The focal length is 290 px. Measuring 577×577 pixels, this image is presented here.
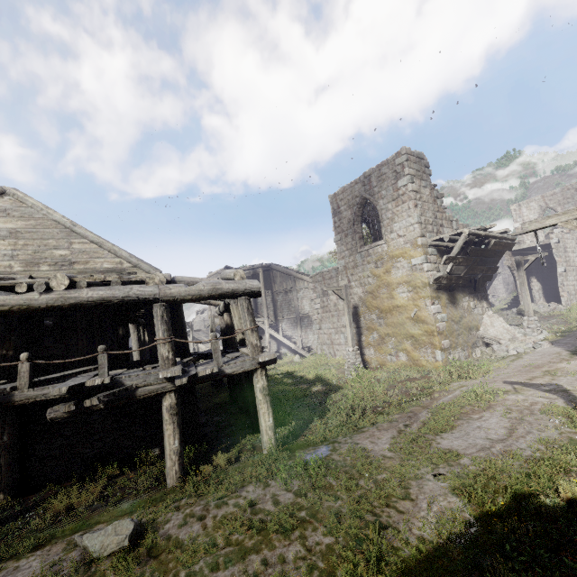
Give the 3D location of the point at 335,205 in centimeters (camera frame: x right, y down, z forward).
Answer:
(317, -558, 1931)

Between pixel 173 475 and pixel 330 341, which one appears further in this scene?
pixel 330 341

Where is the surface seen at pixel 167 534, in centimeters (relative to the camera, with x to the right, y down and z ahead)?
(-212, 430, 505)

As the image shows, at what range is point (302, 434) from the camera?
949 centimetres

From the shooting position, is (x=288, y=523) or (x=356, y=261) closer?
(x=288, y=523)

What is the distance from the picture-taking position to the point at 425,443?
6953mm

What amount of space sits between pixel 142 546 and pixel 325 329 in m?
18.6

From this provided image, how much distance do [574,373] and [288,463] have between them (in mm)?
10624

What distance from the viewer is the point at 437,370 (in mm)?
13742

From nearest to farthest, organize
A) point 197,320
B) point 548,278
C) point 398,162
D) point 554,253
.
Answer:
1. point 398,162
2. point 554,253
3. point 548,278
4. point 197,320

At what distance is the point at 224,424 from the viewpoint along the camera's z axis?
37.5ft

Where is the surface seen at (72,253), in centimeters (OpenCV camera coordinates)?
(-712, -114, 951)

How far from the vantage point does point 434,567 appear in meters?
3.62

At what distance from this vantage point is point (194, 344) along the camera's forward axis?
4075 cm

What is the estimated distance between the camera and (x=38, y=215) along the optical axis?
938 cm

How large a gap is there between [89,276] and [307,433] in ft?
27.2

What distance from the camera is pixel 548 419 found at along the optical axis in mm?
7180

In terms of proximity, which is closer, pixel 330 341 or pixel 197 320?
pixel 330 341

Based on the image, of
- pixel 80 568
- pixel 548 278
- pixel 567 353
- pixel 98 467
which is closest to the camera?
pixel 80 568

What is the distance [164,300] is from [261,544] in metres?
5.89

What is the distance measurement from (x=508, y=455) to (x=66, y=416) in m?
9.62

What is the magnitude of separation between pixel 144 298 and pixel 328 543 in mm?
6707

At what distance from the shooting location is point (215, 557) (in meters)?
4.37
